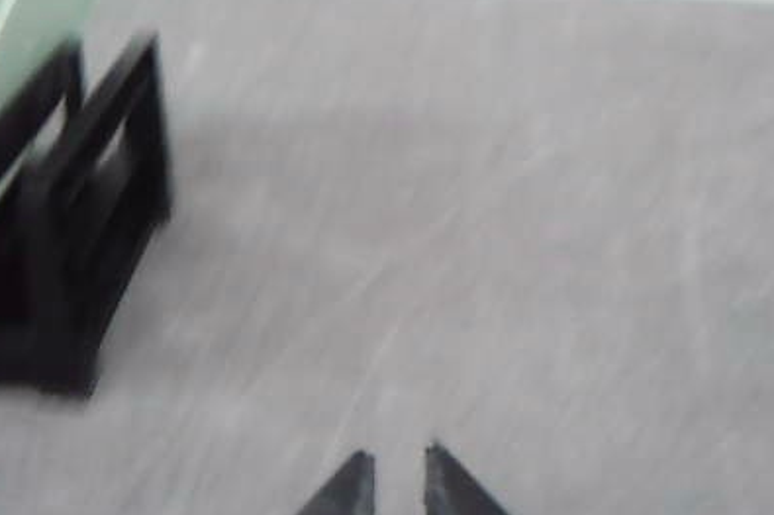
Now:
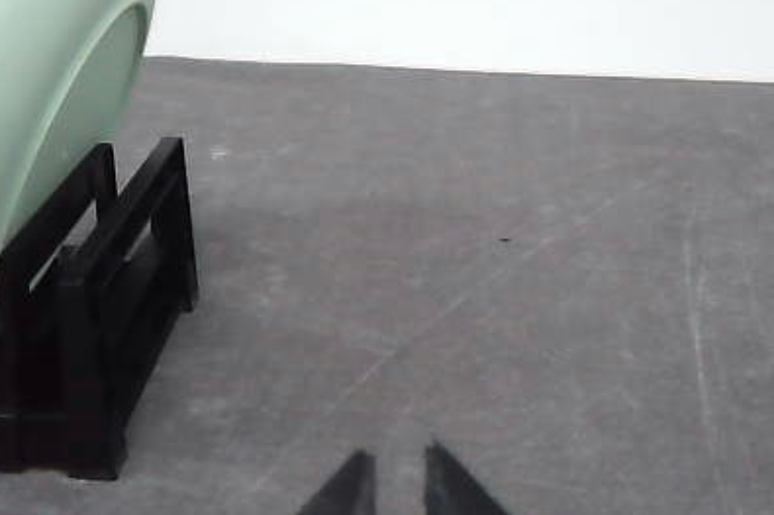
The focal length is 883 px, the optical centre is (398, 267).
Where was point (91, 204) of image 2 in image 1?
[59, 103]
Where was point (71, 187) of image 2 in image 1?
[35, 85]
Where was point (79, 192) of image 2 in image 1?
[44, 91]
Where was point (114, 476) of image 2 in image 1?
[87, 396]
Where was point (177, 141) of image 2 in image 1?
[149, 41]
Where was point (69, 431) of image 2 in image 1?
[39, 348]
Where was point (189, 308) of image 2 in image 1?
[166, 217]
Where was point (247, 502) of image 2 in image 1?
[227, 423]
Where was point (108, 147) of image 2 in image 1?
[75, 42]
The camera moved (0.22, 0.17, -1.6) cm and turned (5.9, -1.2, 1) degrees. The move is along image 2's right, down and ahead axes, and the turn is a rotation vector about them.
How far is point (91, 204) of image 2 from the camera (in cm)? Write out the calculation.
Same point in image 1: (59, 103)
Lens distortion: small
Without the rotation = (59, 103) rotated by (-5.9, 1.2, -1) degrees = (82, 202)
Shift in x = 82 − 91 = -9 px, too small to triangulate
Depth by eye ≈ 32.0 cm
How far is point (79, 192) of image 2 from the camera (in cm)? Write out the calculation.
Same point in image 1: (44, 91)
Lens distortion: small
Without the rotation = (44, 91) rotated by (-5.9, 1.2, -1) degrees = (68, 191)
Shift in x = 68 − 79 = -11 px
Pixels from centre = 68 − 398 = -330 px
Depth = (focal length × move right − pixels from centre × move ahead) ÷ shift = (883 × 0.22 − (-330) × (-1.6)) ÷ (-11) = (194.26 − 528) ÷ (-11) = -333.74 ÷ (-11) = 30.3 cm
